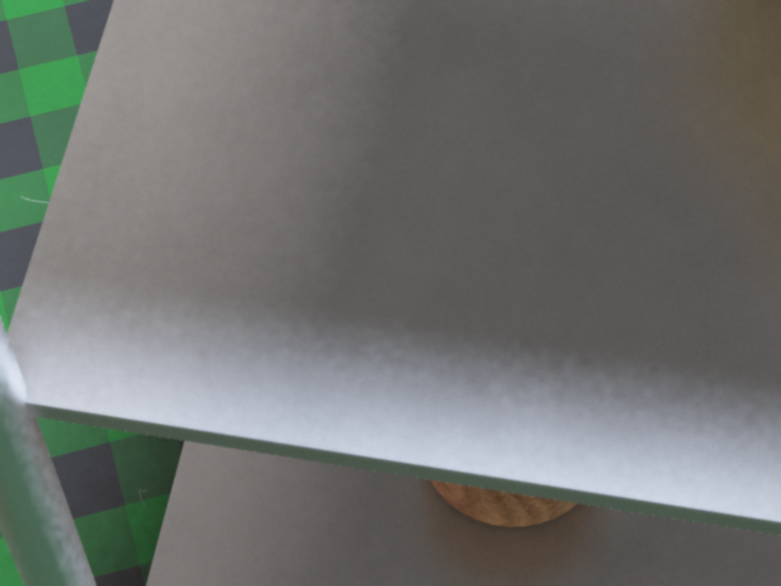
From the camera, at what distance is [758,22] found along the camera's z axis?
47.5 centimetres

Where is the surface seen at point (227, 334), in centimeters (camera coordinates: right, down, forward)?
(-3.2, 0.8, 43.9)

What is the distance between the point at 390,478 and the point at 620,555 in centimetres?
6.8

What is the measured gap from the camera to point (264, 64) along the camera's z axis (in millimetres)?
473

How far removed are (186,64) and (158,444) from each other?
0.188m

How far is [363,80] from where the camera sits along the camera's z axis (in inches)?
18.52

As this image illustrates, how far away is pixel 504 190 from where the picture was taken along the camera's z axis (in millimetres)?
455

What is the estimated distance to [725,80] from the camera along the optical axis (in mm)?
468

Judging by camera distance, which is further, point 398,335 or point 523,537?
point 523,537

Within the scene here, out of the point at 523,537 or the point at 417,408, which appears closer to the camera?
the point at 417,408

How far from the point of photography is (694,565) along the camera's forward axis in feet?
1.985

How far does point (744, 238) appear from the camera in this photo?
447mm

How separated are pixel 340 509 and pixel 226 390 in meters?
0.190

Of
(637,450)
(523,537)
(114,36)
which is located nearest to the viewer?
(637,450)

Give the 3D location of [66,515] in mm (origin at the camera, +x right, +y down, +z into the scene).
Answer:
(-70, 48, 478)

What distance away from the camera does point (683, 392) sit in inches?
16.91

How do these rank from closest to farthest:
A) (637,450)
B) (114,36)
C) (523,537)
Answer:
1. (637,450)
2. (114,36)
3. (523,537)

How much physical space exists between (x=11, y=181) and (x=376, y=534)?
0.169 meters

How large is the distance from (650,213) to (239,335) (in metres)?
0.088

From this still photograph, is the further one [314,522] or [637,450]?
[314,522]

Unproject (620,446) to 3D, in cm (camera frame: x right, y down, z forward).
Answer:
(4.4, 3.0, 42.4)

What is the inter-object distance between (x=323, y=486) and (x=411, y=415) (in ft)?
0.642

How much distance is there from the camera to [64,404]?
43.2 centimetres
